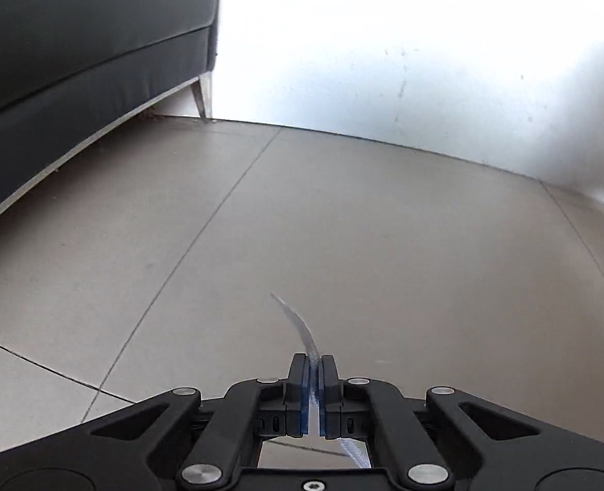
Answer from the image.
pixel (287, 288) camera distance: 0.41 metres
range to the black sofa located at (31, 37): 0.30 metres
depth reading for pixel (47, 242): 0.44 metres
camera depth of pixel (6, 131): 0.32 metres
